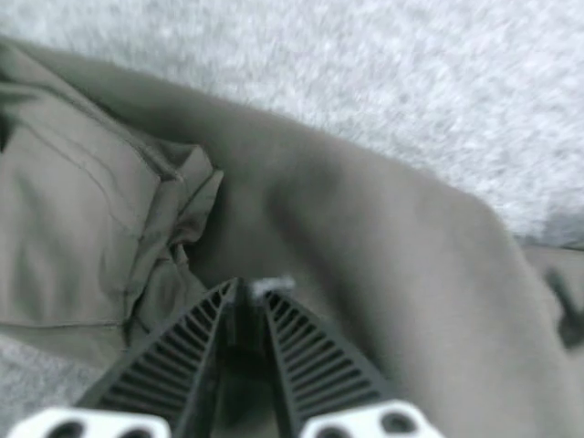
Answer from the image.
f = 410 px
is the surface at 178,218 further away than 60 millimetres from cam yes
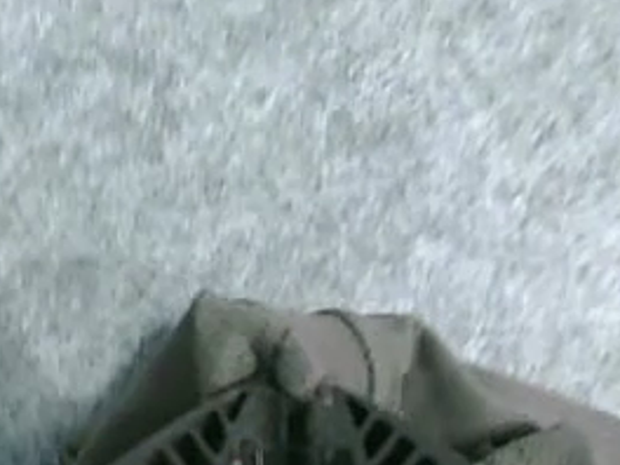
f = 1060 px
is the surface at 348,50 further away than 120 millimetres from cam yes
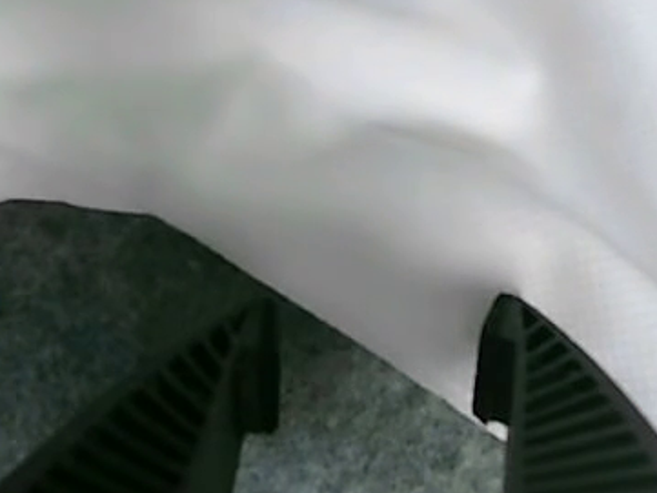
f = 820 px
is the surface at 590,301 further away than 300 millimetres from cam no
